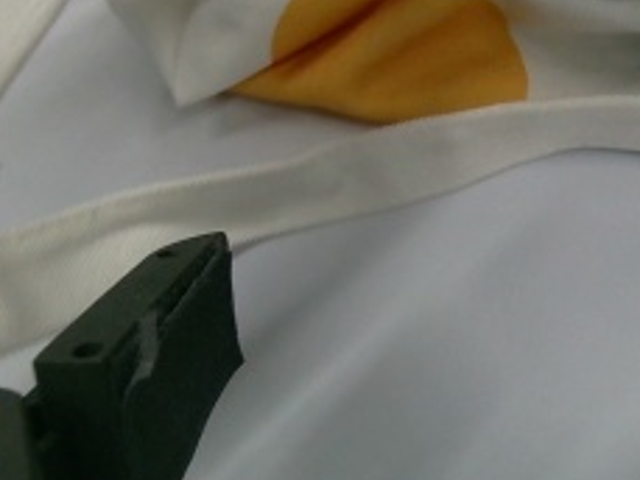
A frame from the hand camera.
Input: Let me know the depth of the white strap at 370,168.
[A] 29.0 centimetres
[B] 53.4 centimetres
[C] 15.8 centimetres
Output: [C]
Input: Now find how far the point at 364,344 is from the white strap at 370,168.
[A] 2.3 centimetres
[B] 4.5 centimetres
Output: [B]
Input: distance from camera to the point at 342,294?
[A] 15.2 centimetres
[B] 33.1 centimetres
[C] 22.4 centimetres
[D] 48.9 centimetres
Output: [A]
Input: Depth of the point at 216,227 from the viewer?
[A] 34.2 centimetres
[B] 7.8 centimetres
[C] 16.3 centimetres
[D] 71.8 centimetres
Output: [C]
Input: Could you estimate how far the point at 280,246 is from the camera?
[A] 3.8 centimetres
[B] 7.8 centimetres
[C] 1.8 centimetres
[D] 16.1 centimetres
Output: [D]
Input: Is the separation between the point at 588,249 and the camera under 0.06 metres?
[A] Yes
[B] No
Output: [B]
